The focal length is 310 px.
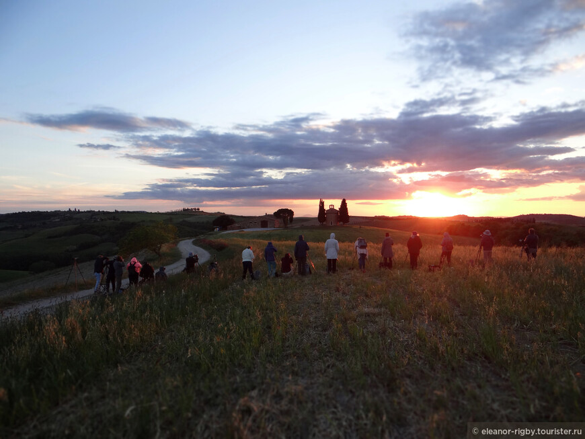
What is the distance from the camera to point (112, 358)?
6.11m

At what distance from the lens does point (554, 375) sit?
15.9 ft

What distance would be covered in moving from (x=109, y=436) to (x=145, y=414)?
1.49 feet

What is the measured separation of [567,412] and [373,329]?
3707 mm

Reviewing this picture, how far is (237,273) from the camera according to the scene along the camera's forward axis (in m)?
17.3

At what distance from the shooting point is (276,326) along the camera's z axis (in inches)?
293

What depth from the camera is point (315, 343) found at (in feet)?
21.8

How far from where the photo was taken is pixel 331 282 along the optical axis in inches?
530

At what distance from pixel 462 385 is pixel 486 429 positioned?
2.74 ft

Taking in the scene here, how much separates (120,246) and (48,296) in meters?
20.4

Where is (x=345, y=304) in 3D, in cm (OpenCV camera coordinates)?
(161, 261, 941)

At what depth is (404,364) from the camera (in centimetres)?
544

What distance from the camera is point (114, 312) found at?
903cm

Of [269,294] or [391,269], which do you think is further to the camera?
[391,269]

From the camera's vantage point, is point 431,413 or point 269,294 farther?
point 269,294

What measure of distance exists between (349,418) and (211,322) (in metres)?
5.17

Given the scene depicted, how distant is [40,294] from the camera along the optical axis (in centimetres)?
1642

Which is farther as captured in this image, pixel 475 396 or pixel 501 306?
pixel 501 306

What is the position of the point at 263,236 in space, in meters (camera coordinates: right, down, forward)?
(-5.77, 3.31, 60.78)

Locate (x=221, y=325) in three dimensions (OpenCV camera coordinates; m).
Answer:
(-1.78, 2.64, 7.71)

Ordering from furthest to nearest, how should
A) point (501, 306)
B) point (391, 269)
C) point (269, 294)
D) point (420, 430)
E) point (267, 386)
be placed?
1. point (391, 269)
2. point (269, 294)
3. point (501, 306)
4. point (267, 386)
5. point (420, 430)

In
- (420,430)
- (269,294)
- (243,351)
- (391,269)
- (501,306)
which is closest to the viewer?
(420,430)

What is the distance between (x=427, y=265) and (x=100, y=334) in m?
15.5
